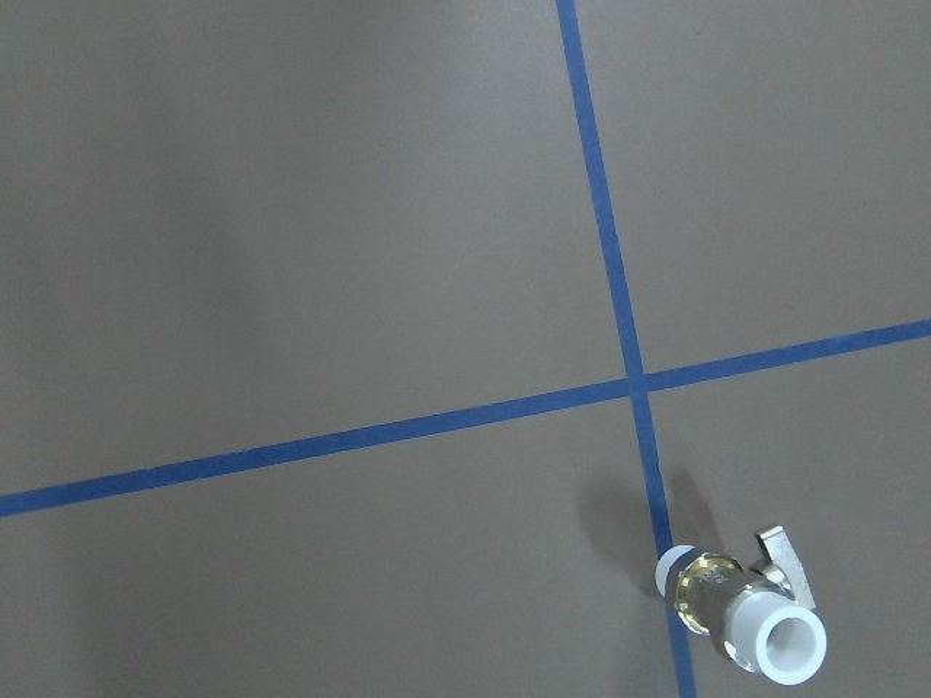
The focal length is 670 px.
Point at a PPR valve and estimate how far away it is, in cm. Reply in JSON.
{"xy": [758, 617], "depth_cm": 28.6}
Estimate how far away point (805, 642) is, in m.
0.287
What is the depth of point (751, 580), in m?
0.313
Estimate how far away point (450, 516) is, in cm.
35.7
